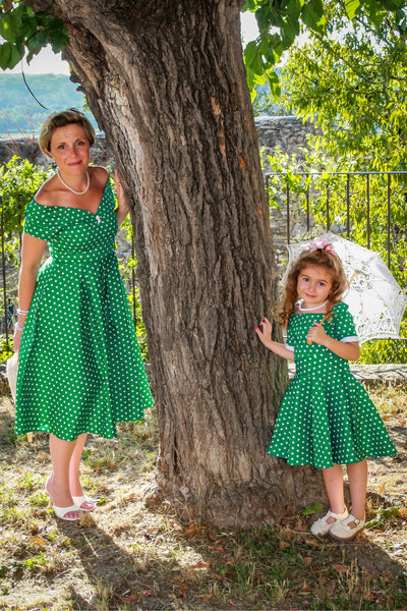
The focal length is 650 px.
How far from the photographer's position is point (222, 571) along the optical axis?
2471 mm

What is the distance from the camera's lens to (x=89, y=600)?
2.36m

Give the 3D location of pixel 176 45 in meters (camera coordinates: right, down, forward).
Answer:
(-0.10, -0.99, 2.47)

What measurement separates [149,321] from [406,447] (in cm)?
181

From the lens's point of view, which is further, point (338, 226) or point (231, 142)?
point (338, 226)

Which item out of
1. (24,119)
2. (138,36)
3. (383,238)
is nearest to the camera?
(138,36)

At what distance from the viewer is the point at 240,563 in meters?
2.51

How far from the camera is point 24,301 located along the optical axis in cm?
299

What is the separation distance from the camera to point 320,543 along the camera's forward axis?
104 inches

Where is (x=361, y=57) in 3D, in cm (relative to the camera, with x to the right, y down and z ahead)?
(209, -327, 857)

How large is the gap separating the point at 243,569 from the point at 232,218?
1362 mm

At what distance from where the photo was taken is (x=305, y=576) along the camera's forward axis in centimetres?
245

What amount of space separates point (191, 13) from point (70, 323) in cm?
137

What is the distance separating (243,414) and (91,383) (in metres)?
0.71

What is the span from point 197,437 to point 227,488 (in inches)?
10.0

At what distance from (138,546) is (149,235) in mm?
1291

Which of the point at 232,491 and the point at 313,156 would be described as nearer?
the point at 232,491

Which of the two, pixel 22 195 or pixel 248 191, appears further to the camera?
pixel 22 195

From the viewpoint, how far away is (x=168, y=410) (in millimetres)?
2861

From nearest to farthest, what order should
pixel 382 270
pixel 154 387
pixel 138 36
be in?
pixel 138 36 < pixel 154 387 < pixel 382 270

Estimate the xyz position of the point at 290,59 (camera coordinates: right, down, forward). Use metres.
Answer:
(1.16, -3.28, 8.66)

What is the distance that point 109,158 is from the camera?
32.6ft

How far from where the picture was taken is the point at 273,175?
18.5 feet
